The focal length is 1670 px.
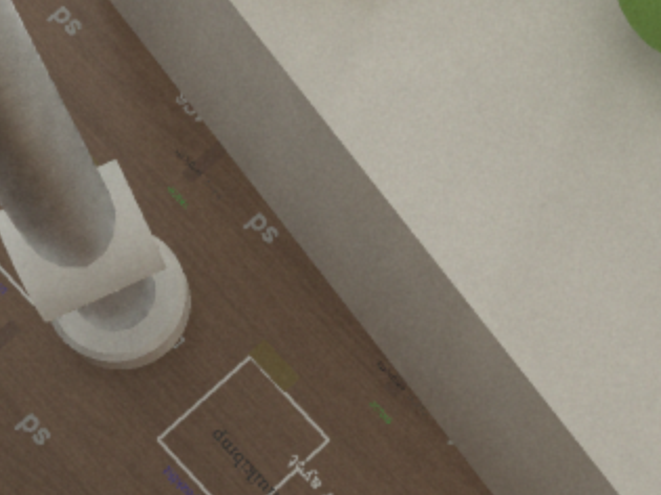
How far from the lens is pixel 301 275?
1045mm

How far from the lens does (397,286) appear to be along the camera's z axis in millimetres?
826

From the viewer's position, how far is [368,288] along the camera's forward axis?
0.916 meters

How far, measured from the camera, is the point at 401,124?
0.717m

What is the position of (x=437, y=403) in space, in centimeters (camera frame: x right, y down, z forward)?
(6.2, 9.1, 96.7)

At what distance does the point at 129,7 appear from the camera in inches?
40.68

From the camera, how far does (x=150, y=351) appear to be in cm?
100.4

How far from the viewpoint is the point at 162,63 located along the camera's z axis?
1.067 m

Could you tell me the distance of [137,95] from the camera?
107.7 centimetres

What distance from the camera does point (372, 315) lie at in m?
0.969
